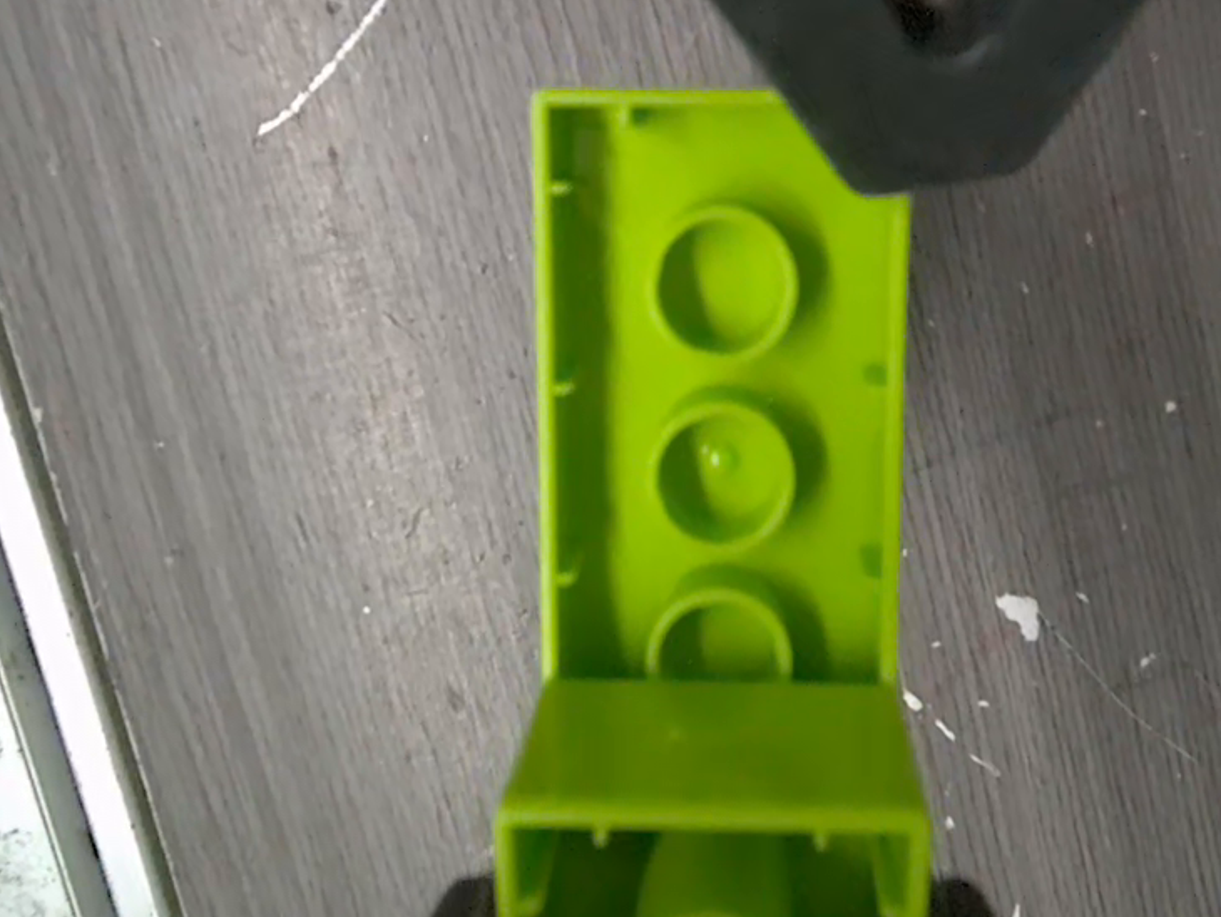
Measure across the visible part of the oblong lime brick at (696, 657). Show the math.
Real span ≈ 3.2 cm
Opposite edges: (542, 652), (898, 665)
Apparent span = √((898 - 542)² + (665 - 652)²) = 356 px
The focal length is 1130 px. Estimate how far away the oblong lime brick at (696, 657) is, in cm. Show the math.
Depth = focal length · real span / apparent span = 1130 · 3.2 / 356 = 10.2 cm
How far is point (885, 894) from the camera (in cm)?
8.6
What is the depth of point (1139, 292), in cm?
22.1
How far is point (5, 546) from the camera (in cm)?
23.7
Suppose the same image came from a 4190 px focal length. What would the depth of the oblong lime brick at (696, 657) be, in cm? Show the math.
Depth = focal length · real span / apparent span = 4190 · 3.2 / 356 = 37.7 cm
